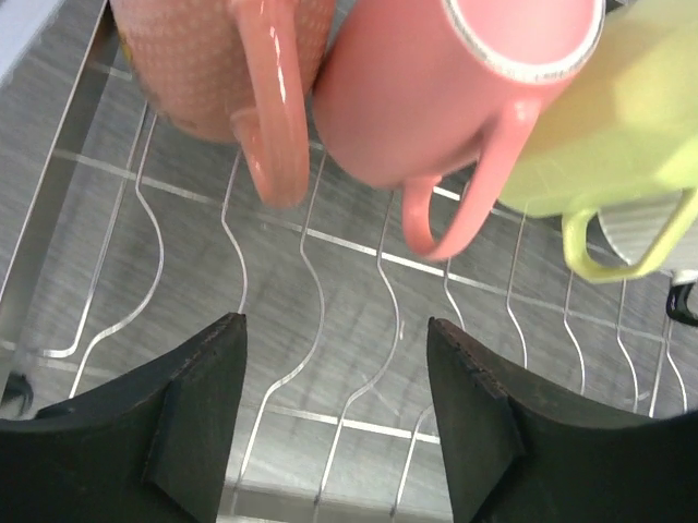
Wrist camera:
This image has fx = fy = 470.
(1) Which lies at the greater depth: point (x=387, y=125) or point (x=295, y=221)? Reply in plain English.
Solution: Point (x=295, y=221) is the more distant one.
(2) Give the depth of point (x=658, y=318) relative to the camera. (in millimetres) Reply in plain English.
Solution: The camera is 317 millimeters from point (x=658, y=318).
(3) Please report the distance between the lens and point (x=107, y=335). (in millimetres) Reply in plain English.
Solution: Depth: 230 millimeters.
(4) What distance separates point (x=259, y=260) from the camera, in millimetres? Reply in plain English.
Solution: I'd say 256 millimeters.
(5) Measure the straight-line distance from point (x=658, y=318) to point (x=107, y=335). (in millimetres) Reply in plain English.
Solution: Best guess: 340 millimeters.
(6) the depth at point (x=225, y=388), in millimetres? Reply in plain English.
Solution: Looks like 119 millimeters.
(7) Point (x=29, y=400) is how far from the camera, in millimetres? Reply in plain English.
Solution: Somewhere near 221 millimeters.
